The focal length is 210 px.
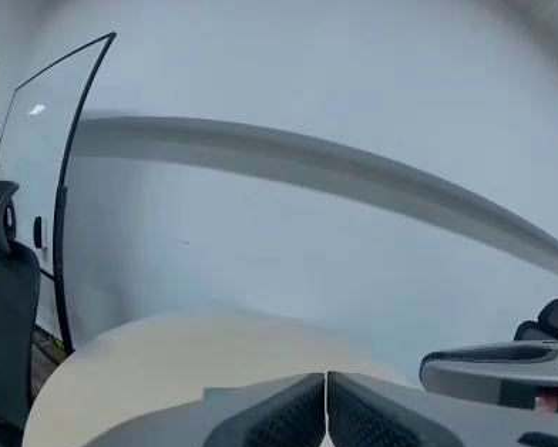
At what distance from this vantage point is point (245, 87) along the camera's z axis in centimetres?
83.7

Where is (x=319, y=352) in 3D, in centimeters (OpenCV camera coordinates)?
(13.1, 45.8, 66.7)

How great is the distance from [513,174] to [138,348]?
63.79 inches

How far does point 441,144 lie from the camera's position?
2.336ft

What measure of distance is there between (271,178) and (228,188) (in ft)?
0.644

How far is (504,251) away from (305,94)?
1.267 metres

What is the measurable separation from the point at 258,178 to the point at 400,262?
74.9 centimetres

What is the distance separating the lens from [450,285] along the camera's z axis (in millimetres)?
821

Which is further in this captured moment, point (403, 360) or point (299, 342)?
point (403, 360)

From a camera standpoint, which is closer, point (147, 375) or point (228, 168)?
point (147, 375)

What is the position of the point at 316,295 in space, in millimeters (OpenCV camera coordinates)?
(165, 325, 925)

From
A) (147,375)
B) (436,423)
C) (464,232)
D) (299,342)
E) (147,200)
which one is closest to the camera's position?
(436,423)

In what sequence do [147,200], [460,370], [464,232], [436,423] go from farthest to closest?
[147,200], [464,232], [460,370], [436,423]

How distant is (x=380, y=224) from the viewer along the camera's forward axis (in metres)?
0.889

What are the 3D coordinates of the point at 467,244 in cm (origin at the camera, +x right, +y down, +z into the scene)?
(92.4, 6.2, 81.4)

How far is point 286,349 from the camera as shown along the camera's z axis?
667 millimetres

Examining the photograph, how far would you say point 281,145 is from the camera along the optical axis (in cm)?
96.3

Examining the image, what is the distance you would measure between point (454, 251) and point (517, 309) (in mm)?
679

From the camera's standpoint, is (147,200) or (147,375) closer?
(147,375)

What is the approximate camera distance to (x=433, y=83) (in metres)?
0.725

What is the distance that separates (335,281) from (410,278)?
368 millimetres

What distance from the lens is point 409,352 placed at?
84.2cm

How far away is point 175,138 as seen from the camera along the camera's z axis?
3.423 ft
